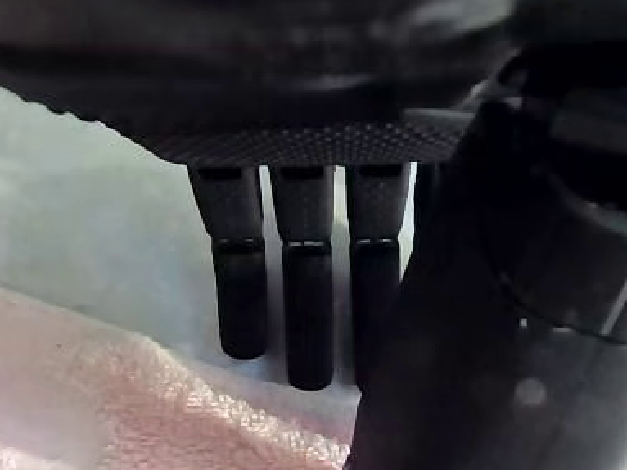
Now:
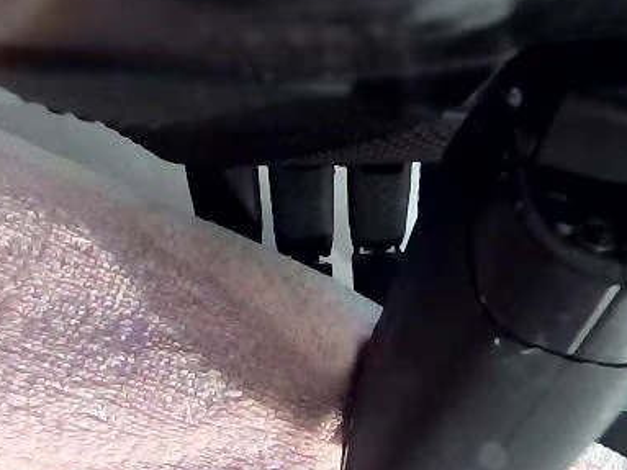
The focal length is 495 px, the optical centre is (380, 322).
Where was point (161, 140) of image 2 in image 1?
on the gripper
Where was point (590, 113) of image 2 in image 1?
on the gripper
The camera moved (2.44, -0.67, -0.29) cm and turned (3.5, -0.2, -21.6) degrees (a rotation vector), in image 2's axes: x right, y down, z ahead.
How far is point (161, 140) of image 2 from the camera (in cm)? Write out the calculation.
Match in image 1: it moves with the camera, so can't triangulate
Depth by eye ~ 7.1 cm
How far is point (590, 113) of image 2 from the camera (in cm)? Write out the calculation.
Match in image 1: it moves with the camera, so can't triangulate
Depth by eye ~ 5.1 cm
